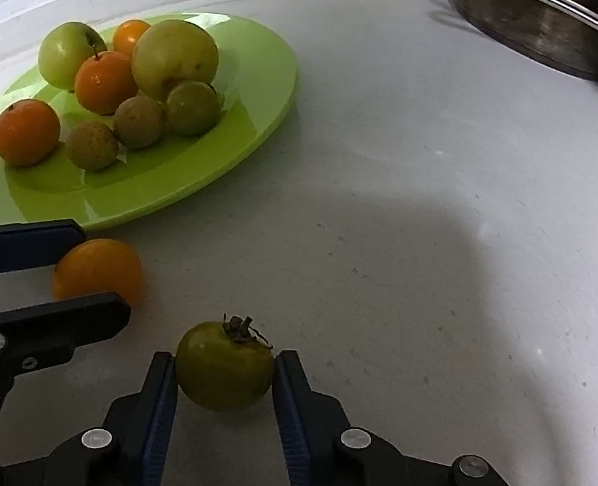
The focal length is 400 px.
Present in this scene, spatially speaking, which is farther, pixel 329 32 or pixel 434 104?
pixel 329 32

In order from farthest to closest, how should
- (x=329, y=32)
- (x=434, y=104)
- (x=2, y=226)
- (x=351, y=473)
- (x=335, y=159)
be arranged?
1. (x=329, y=32)
2. (x=434, y=104)
3. (x=335, y=159)
4. (x=2, y=226)
5. (x=351, y=473)

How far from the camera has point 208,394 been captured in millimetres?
107

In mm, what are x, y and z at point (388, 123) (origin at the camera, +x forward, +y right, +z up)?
(212, 51, 65)

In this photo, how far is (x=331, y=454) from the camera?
75mm

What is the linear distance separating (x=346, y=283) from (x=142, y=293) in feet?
0.265

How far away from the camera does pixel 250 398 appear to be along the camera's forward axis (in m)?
0.108

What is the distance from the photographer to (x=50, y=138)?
188 mm

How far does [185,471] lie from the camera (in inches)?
4.40

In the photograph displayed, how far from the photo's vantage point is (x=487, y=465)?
0.227 feet

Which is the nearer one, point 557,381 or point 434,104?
point 557,381

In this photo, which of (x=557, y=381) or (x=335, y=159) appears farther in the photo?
(x=335, y=159)

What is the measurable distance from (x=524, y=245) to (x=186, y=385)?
15.3 centimetres

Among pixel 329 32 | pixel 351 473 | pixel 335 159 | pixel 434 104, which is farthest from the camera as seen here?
pixel 329 32

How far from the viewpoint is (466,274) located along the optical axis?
156 millimetres

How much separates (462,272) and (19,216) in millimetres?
200

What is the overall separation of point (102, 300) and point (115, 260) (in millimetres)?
23

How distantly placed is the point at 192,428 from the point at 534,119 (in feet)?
0.842

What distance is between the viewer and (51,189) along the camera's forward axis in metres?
0.177

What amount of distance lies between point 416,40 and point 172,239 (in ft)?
0.791

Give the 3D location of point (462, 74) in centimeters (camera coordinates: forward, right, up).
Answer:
(24.7, 11.8, 11.5)

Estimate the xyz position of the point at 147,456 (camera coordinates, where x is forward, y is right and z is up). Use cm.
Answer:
(6.9, -2.9, -4.4)

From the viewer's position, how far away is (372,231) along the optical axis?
0.169 m
